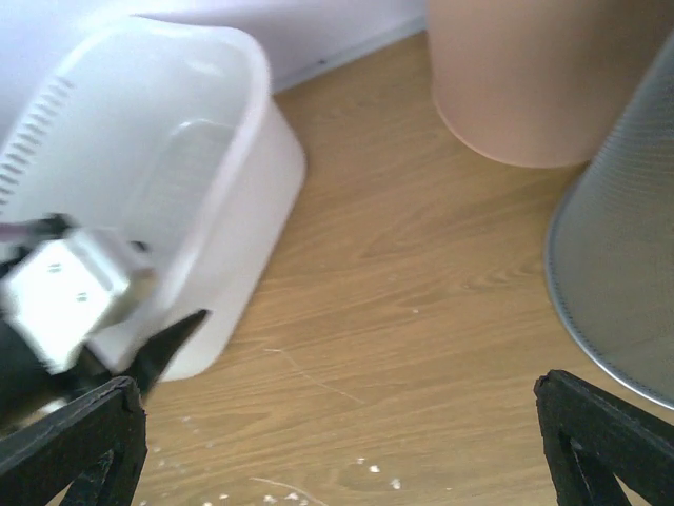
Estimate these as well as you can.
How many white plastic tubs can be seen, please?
Just one

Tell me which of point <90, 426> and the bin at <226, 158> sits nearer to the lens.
Point <90, 426>.

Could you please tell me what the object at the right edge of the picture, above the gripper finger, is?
It is a grey mesh container with a round rim, which looks like a wastebasket.

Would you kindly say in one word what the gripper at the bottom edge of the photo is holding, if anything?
Nothing

